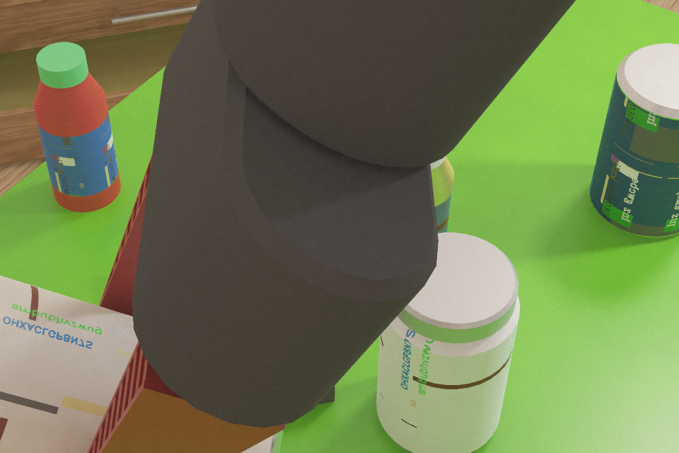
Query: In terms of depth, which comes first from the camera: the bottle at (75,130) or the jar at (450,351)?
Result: The jar
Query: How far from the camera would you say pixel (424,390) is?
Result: 0.599 metres
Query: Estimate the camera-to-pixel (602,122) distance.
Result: 0.850 metres
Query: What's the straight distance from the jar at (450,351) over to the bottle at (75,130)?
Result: 0.297 metres
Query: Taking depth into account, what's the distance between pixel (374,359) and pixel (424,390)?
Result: 0.099 metres
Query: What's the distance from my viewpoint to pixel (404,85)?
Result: 0.247 metres
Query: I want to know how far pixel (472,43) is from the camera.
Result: 0.241 metres
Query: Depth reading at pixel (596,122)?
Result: 0.850 metres
